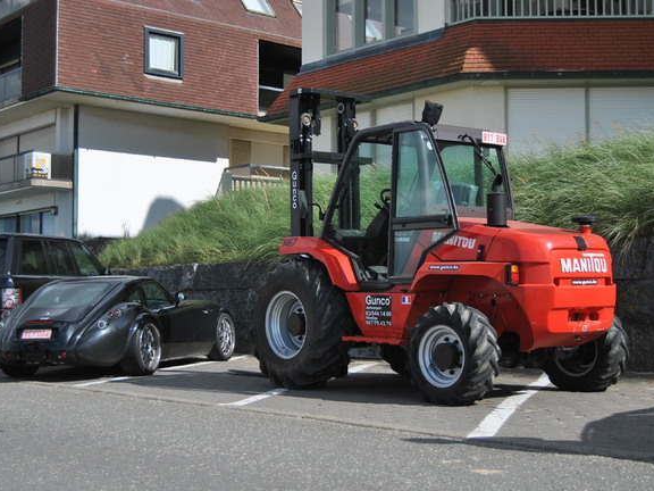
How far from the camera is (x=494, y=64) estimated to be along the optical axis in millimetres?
19988

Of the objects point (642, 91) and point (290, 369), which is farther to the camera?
point (642, 91)

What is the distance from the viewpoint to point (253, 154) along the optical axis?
127 feet

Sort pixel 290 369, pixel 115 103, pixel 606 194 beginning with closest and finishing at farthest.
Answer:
1. pixel 290 369
2. pixel 606 194
3. pixel 115 103

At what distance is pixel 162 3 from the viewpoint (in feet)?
114

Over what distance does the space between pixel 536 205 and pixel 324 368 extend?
4757 millimetres

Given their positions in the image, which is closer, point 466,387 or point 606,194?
point 466,387

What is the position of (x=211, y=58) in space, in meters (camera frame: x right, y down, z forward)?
(-4.31, -6.98, 35.52)

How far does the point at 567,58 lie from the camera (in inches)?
787

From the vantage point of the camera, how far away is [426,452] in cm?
673

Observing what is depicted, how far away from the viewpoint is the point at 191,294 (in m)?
17.7

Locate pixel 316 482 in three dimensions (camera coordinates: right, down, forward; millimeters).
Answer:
(-67, 1462, 5871)

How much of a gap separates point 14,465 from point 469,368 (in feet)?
13.4

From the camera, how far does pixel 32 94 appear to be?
105 ft

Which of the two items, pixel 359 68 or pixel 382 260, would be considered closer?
pixel 382 260

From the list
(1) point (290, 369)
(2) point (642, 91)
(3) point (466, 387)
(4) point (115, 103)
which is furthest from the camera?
(4) point (115, 103)

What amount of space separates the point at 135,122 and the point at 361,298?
26.4 metres

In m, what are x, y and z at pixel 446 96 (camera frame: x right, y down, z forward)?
(2.69, -3.35, 21.35)

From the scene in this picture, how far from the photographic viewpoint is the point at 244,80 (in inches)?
1430

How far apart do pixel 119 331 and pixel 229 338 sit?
10.3 ft

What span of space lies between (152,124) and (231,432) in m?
29.0

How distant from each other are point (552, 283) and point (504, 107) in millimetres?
12621

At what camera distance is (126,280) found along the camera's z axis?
12889 mm
